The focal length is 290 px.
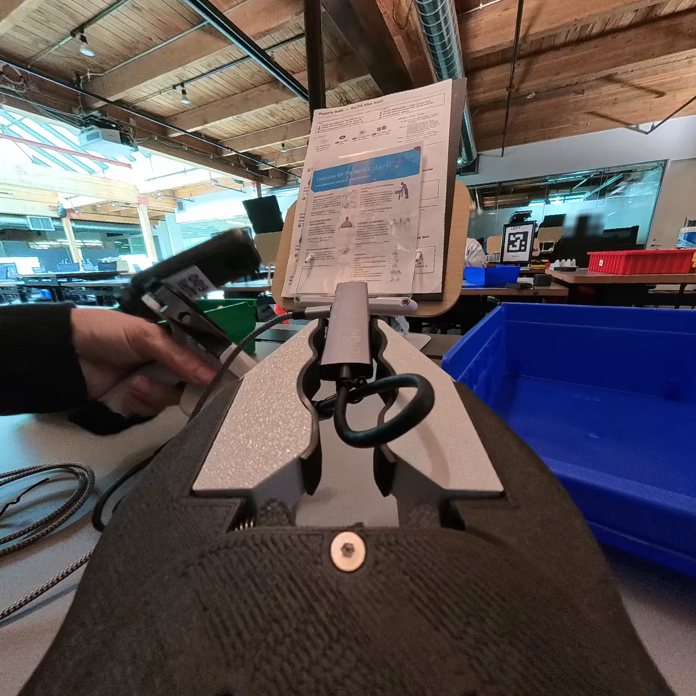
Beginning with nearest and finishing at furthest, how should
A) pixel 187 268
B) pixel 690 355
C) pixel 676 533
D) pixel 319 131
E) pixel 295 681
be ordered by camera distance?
pixel 295 681, pixel 676 533, pixel 187 268, pixel 690 355, pixel 319 131

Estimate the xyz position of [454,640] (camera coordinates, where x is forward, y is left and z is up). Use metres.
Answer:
(0.041, -0.015, -0.041)

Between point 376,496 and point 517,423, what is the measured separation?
17.6cm

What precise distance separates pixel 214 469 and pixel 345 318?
96 mm

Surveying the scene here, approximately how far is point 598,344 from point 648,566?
0.271m

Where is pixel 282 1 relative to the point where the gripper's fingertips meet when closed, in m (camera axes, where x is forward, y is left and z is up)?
(2.696, 0.642, 3.365)

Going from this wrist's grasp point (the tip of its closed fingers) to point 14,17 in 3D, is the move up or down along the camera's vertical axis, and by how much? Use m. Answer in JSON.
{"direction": "up", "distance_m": 3.108}

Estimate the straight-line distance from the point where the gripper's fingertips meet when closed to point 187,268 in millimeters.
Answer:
184

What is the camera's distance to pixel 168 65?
11.774 feet

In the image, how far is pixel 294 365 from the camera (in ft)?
0.326

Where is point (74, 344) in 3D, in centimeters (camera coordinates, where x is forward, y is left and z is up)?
(20.2, 18.9, 0.2)

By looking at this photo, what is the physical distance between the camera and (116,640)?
40 millimetres

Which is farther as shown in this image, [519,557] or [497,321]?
[497,321]

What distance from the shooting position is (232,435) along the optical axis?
0.075 m

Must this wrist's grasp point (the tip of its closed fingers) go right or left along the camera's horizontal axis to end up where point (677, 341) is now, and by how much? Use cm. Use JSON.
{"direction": "right", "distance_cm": 36.0}

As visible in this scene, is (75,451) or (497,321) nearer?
(75,451)

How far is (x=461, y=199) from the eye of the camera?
46.6cm

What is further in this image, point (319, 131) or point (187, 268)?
point (319, 131)

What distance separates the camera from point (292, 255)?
1.824 ft

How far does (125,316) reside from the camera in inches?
8.74

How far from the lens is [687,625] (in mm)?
135

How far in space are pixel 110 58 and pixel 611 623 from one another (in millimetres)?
6105

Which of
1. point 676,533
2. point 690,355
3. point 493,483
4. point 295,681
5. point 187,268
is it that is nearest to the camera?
point 295,681

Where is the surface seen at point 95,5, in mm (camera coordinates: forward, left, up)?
(2981, 2582, 3496)

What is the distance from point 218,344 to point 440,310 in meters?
0.334

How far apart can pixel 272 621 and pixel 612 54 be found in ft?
20.283

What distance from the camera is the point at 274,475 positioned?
65mm
